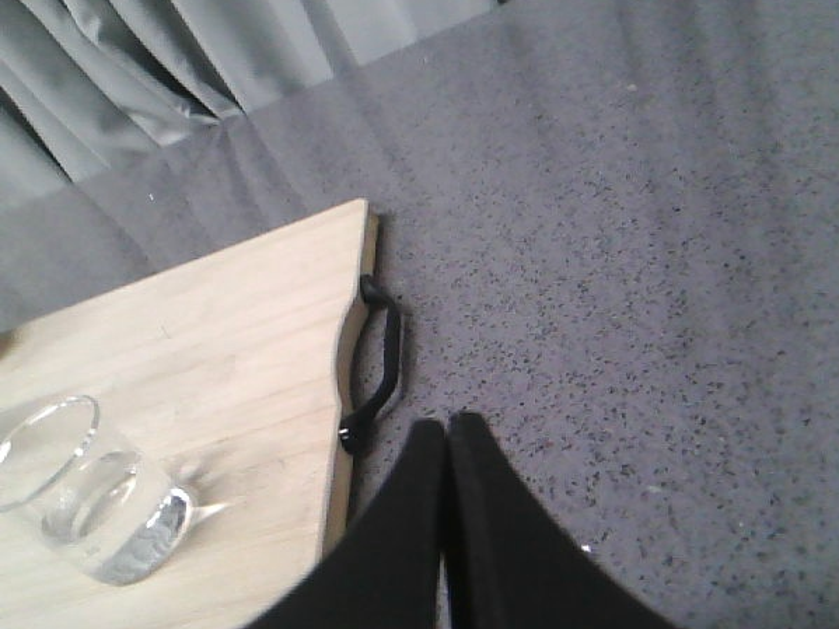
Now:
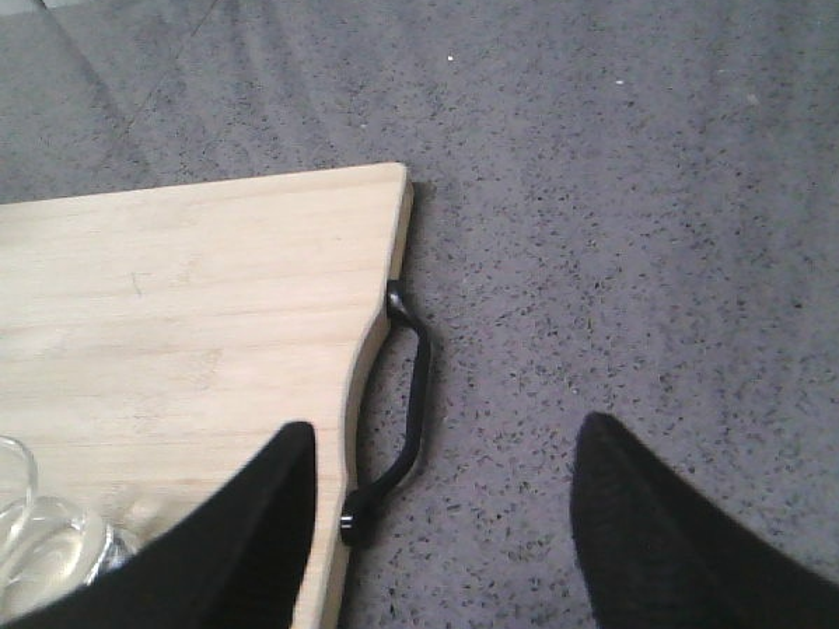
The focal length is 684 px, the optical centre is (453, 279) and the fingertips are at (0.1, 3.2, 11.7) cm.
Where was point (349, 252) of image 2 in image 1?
[328, 265]
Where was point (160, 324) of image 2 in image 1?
[187, 352]
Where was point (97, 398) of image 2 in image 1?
[145, 410]
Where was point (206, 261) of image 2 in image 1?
[218, 302]
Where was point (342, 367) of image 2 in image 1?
[330, 338]
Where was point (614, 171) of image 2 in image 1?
[531, 163]
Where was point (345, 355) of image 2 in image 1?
[331, 329]
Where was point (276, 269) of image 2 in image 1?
[273, 292]
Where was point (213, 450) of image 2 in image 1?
[238, 416]
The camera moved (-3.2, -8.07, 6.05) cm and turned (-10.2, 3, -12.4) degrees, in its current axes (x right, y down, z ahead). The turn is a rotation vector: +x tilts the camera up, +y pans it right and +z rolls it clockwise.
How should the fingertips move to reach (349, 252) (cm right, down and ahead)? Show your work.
Match in image 1: (328, 265)
Lens distortion: small
Corrected for the turn = (328, 265) rotated by (10.2, -3, 12.4) degrees = (307, 110)
Shift in y = 110 - 252 = -142 px
Pixels from centre = 110 - 279 = -169 px
Depth = (focal length · move down - pixels from centre · move ahead) / shift = (684 · (-8.07) - (-169) · 6.05) / (-142) = (-5519.88 - (-1022.45)) / (-142) = -4497.43 / (-142) = 31.7 cm
Right of the camera = (x - centre x) · depth / focal length = (349 - 453) · 31.7 / 684 = -4.8 cm
Down from the camera = (y - centre y) · depth / focal length = (252 - 279) · 31.7 / 684 = -1.3 cm
From the fingertips = (right, down, depth) - fingertips = (-4.8, -1.3, 31.7) - (0.1, 3.2, 11.7) = (-4.9, -4.5, 20.0) cm
Between the fingers? no
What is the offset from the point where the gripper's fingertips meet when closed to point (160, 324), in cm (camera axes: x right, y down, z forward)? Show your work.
Match in image 1: (187, 352)
Lens distortion: small
Corrected for the turn = (187, 352) rotated by (10.2, -3, 12.4) degrees = (147, 167)
Shift in y = 167 - 324 = -157 px
Pixels from centre = 167 - 279 = -112 px
Depth = (focal length · move down - pixels from centre · move ahead) / shift = (684 · (-8.07) - (-112) · 6.05) / (-157) = (-5519.88 - (-677.6)) / (-157) = -4842.28 / (-157) = 30.8 cm
Right of the camera = (x - centre x) · depth / focal length = (160 - 453) · 30.8 / 684 = -13.2 cm
Down from the camera = (y - centre y) · depth / focal length = (324 - 279) · 30.8 / 684 = 2.0 cm
From the fingertips = (right, down, depth) - fingertips = (-13.2, 2.0, 30.8) - (0.1, 3.2, 11.7) = (-13.3, -1.2, 19.1) cm
Between the fingers? no
